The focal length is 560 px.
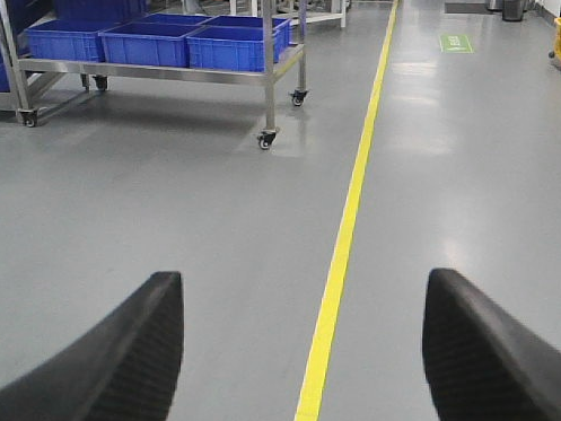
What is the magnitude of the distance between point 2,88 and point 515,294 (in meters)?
2.901

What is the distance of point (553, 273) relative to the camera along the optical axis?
1895mm

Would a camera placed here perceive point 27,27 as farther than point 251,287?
Yes

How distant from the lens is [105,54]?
2.940 metres

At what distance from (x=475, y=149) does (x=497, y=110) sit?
0.682 meters

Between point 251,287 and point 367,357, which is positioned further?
point 251,287

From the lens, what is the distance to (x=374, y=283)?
73.34 inches

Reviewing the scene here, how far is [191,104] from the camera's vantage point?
139.16 inches

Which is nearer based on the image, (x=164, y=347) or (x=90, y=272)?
(x=164, y=347)

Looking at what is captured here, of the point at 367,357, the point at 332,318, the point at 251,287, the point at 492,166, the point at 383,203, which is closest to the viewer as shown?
the point at 367,357

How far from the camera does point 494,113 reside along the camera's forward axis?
3.307 metres

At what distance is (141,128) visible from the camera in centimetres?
316.9

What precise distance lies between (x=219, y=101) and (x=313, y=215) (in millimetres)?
1577

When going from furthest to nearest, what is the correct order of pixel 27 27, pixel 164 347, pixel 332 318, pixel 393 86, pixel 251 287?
pixel 393 86
pixel 27 27
pixel 251 287
pixel 332 318
pixel 164 347

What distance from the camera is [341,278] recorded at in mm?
1897

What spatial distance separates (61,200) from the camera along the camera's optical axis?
242.8cm

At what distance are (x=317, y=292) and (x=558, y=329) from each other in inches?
28.49

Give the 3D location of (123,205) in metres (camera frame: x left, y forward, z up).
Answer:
(0.652, 2.369, 0.020)

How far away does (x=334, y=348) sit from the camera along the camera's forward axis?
1608 mm

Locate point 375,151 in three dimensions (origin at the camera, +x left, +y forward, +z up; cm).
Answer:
(-48.7, 283.4, 30.1)

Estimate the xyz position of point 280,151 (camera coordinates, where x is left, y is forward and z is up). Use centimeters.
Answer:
(-0.1, 285.3, 30.1)

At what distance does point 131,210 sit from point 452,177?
1427 millimetres

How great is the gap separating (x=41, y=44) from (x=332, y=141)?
5.394ft
